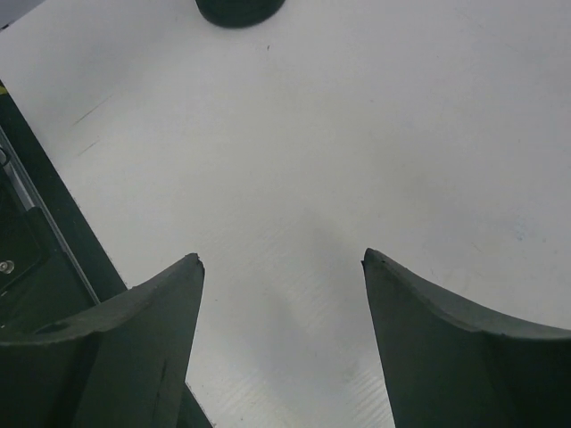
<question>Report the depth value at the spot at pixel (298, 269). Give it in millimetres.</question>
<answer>313 mm from the camera.</answer>
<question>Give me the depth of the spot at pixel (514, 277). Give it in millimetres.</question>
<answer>About 285 mm.</answer>
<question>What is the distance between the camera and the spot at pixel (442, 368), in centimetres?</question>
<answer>It's roughly 7.5 cm from the lens.</answer>
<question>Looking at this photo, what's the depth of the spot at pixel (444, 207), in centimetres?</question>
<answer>Estimated at 30.9 cm.</answer>
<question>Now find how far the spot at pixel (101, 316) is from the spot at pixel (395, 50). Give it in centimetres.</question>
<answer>Roughly 38.0 cm.</answer>
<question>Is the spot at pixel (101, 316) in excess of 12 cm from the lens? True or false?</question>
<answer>False.</answer>
